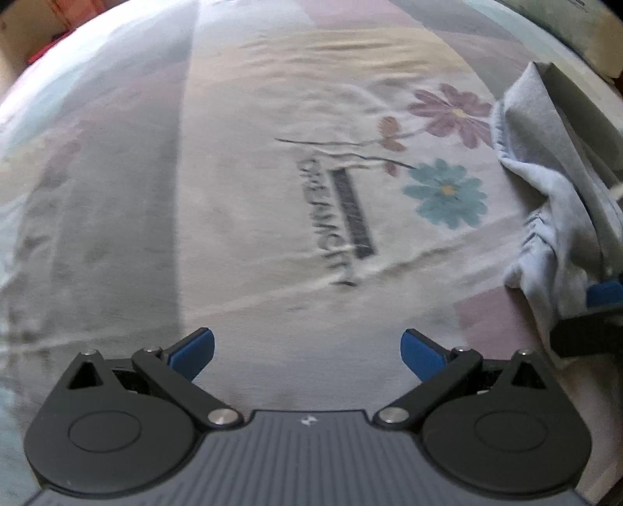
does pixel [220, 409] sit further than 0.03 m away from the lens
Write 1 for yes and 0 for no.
1
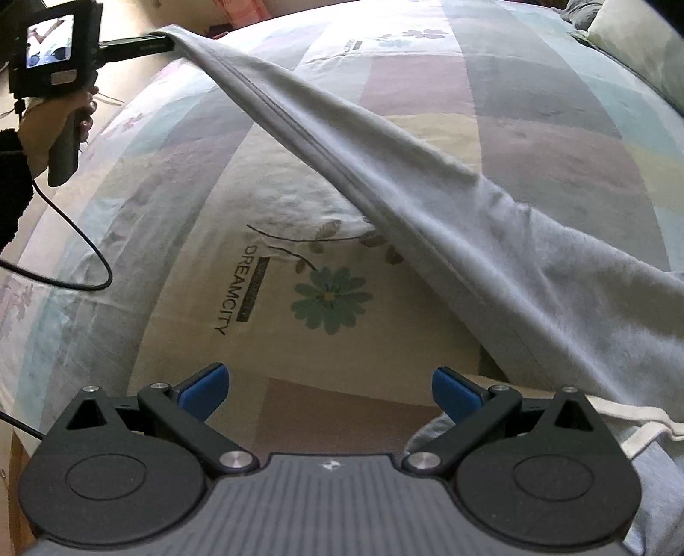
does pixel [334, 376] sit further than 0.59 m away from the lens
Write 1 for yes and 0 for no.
0
